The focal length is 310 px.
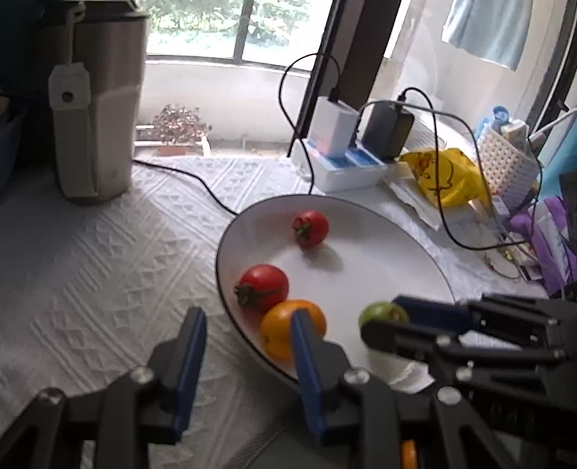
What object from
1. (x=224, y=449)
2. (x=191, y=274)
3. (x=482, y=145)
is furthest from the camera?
(x=482, y=145)

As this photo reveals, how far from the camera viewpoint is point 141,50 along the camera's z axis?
0.174 meters

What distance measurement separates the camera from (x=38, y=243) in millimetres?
174

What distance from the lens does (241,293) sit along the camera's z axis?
17.1cm

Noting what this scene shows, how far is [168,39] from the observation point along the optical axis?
136.4 cm

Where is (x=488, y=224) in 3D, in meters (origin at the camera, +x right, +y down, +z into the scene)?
(0.289, -0.015, 0.383)

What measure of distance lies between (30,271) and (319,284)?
205mm

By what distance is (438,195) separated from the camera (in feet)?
0.979

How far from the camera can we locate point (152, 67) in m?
1.350

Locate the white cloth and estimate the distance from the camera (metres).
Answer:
(44, 278), 0.157 metres

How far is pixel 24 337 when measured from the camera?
12.5 centimetres

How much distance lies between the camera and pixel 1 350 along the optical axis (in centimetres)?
11.1

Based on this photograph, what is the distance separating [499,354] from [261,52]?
76.65 inches

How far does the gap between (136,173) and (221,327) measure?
0.175 m

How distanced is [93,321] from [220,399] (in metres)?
0.087

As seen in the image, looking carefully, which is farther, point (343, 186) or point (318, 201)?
point (343, 186)

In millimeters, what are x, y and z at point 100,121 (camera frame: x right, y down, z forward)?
(-125, -78, 175)
